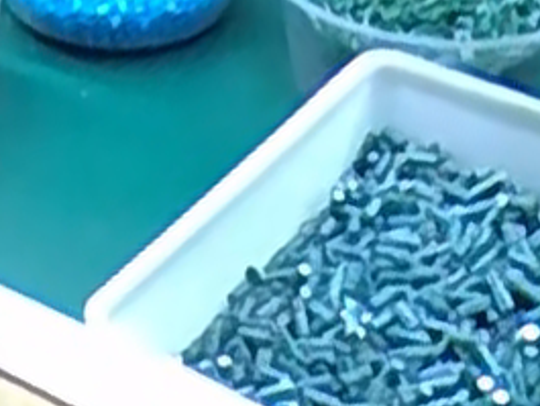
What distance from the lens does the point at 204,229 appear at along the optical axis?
1.591 feet

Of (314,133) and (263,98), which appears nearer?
(314,133)

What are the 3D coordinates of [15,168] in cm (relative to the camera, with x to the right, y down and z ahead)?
(-12.2, -1.6, 68.7)

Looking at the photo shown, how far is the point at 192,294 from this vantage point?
1.592ft

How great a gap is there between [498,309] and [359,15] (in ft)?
0.592

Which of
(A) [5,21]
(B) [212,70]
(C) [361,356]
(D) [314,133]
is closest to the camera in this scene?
(C) [361,356]

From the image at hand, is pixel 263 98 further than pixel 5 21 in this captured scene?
Yes

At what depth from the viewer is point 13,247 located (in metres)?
0.700

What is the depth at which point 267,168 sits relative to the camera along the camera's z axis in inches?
20.22

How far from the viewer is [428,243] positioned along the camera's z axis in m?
0.539

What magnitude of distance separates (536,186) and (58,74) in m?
0.243

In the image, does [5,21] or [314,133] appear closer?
[314,133]

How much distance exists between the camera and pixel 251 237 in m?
0.516

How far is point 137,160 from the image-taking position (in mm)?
725

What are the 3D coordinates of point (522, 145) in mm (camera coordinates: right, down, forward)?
(96, -22, 568)

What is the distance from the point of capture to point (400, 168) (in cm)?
57.2

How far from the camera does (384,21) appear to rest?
64.0 centimetres

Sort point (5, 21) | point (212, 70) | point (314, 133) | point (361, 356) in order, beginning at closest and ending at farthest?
1. point (361, 356)
2. point (314, 133)
3. point (5, 21)
4. point (212, 70)

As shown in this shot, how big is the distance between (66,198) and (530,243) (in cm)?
25.5

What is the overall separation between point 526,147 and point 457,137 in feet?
0.088

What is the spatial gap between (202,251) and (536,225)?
0.451 feet

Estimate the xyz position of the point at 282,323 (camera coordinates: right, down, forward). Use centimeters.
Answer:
(0.4, 4.1, 49.9)

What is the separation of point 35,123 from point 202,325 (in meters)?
0.228
